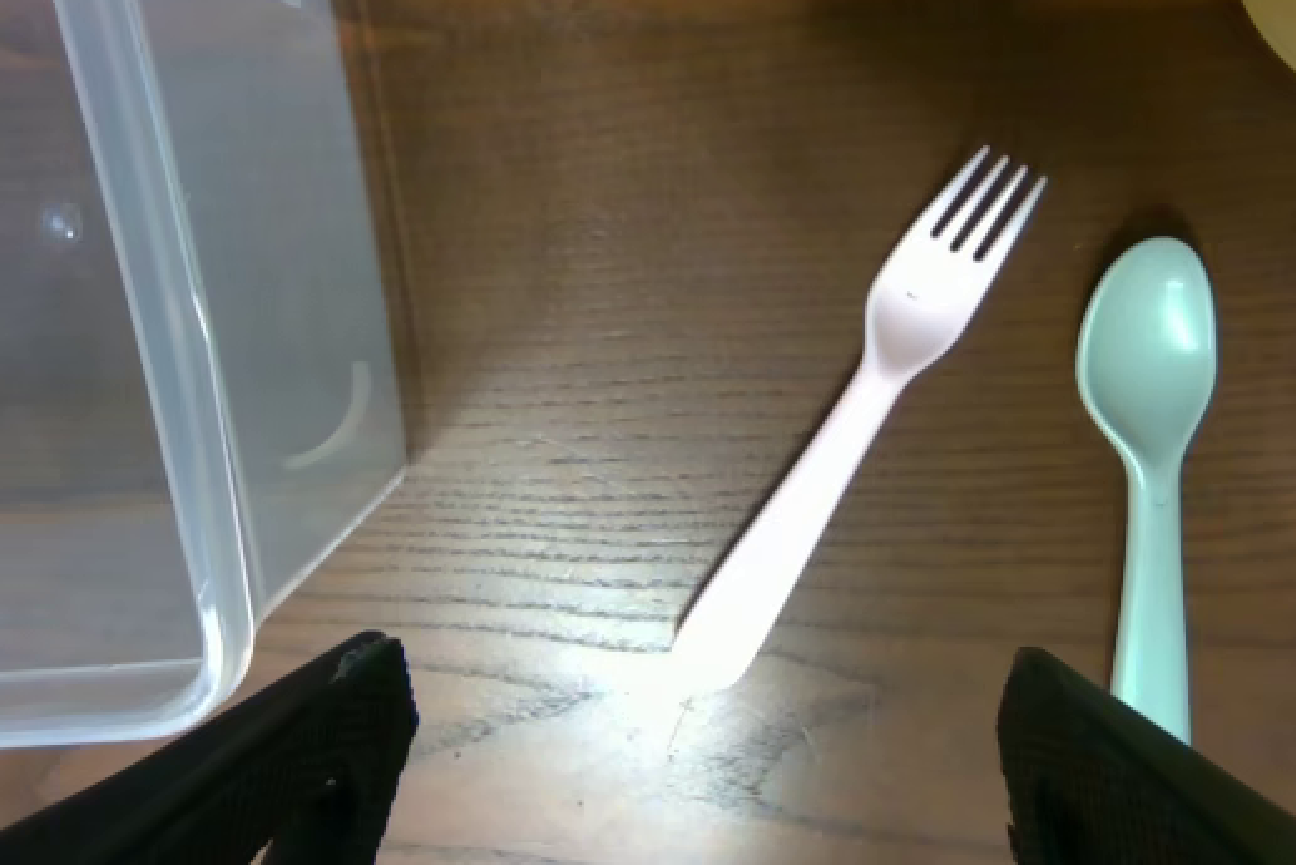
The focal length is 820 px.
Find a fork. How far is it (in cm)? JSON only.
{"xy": [956, 246], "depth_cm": 20.2}
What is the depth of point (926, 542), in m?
0.222
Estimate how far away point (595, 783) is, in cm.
24.7
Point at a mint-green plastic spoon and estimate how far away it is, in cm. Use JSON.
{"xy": [1144, 359], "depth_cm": 19.8}
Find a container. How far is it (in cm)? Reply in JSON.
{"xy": [126, 562], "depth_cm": 24.0}
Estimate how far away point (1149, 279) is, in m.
0.192
